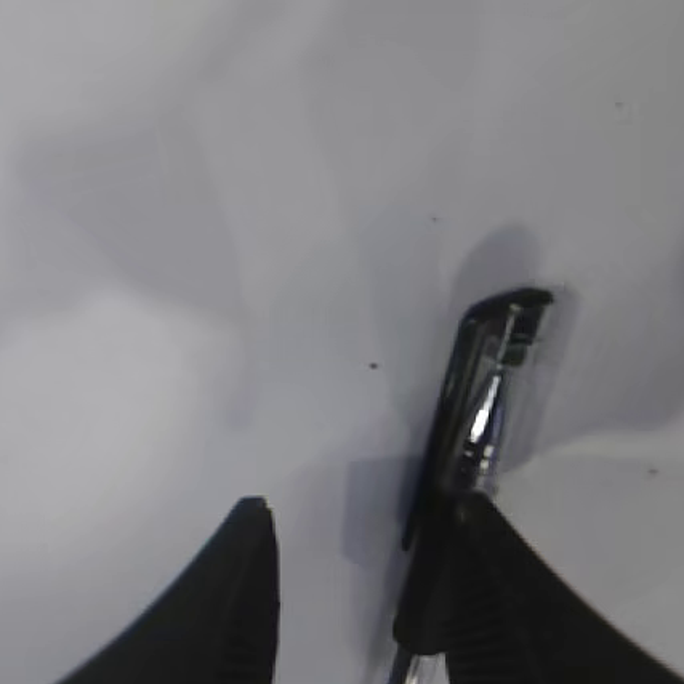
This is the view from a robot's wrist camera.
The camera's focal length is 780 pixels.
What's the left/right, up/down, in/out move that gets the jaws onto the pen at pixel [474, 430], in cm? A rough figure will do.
Approximately 2 cm to the right, 1 cm up and 1 cm forward.
